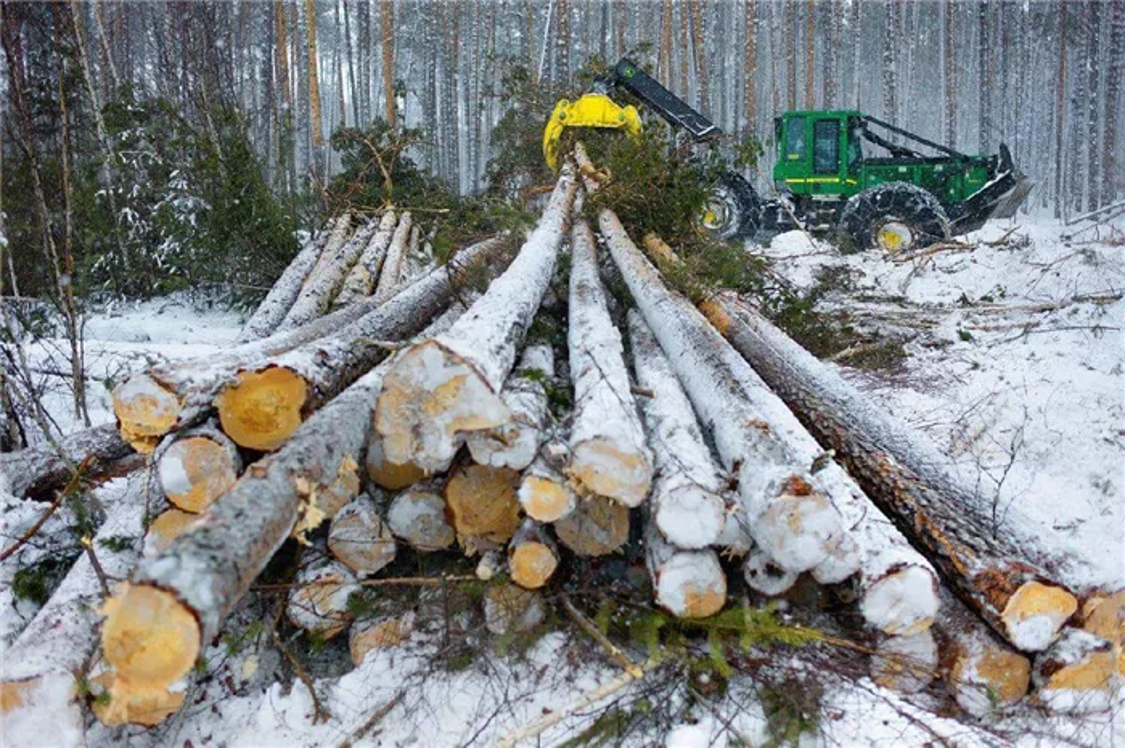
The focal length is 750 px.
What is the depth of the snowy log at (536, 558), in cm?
293.8
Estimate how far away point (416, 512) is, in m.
3.191
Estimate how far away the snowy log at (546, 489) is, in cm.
280.9
